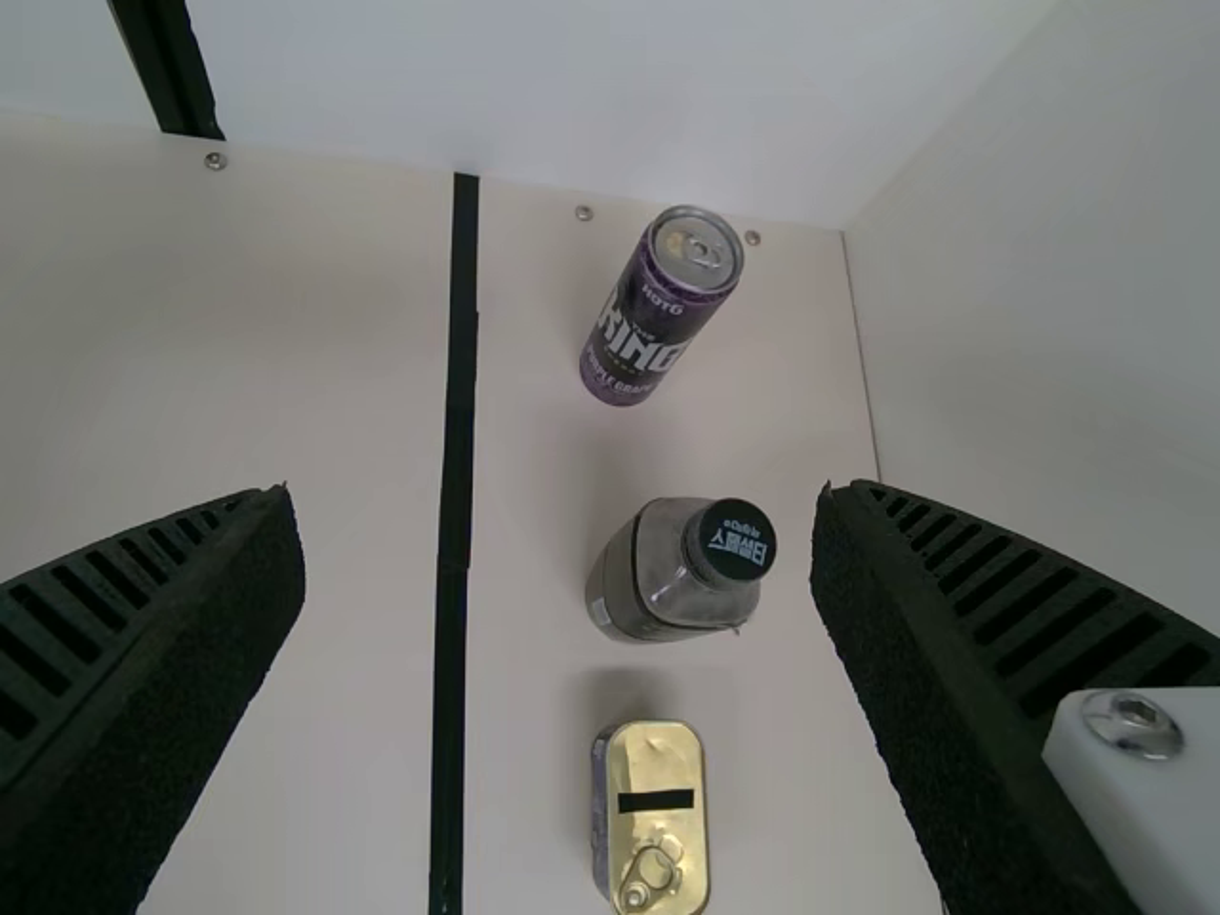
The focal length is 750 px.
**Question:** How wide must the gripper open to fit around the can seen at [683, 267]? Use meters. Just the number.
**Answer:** 0.05

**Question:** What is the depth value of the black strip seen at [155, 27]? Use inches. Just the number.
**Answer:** 17

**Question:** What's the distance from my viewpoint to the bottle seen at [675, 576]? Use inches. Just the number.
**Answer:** 14

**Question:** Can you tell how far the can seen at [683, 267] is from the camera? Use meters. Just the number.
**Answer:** 0.39

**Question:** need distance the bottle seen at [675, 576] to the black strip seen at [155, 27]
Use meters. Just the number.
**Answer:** 0.43

